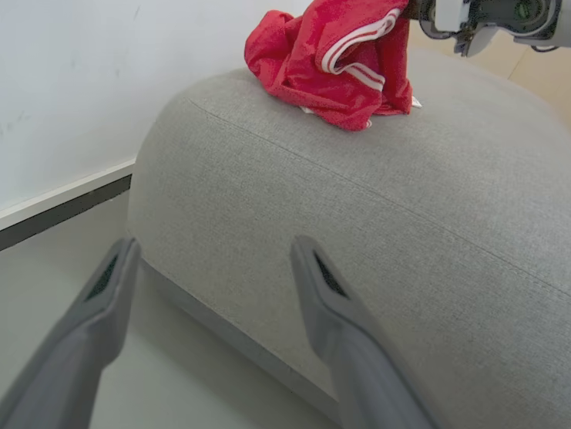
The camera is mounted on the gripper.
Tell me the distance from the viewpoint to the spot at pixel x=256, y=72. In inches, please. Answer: 17 in
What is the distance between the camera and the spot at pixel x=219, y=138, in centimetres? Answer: 38 cm
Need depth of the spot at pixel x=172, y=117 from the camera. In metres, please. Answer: 0.41 m
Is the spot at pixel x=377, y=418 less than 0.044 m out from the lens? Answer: No
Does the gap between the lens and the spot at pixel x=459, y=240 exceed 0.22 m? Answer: Yes
